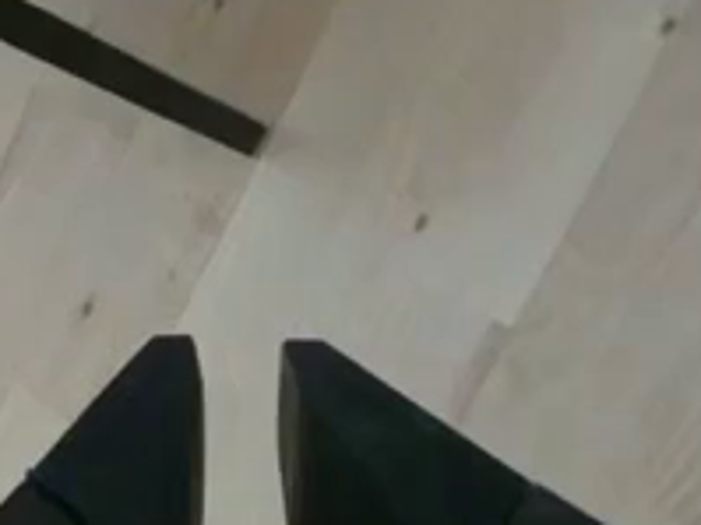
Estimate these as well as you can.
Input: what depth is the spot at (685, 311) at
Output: About 317 mm from the camera.
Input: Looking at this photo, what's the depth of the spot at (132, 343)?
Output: About 377 mm from the camera.
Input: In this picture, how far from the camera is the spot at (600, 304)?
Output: I'd estimate 325 mm.
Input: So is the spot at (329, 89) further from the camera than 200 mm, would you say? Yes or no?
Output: yes
